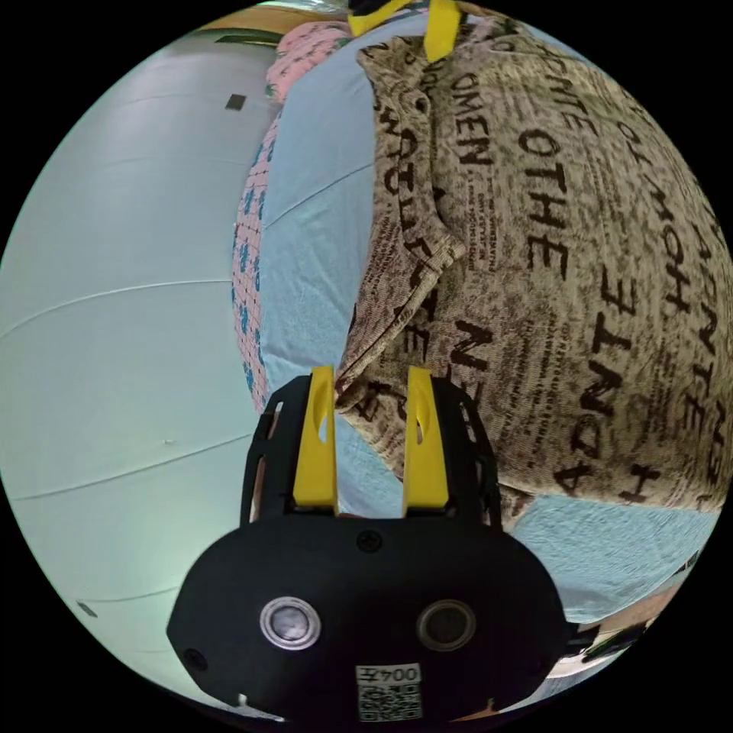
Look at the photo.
what depth is point (452,333) at
Write numbers in words.
eight inches

From the camera's point of view, which is nearer: point (372,244) or point (289,368)?
point (372,244)

how far away is point (306,298) from the camera in this shot
Write numbers in words.
fifteen inches

depth from camera for point (289,214)
Write numbers in words.
fifteen inches

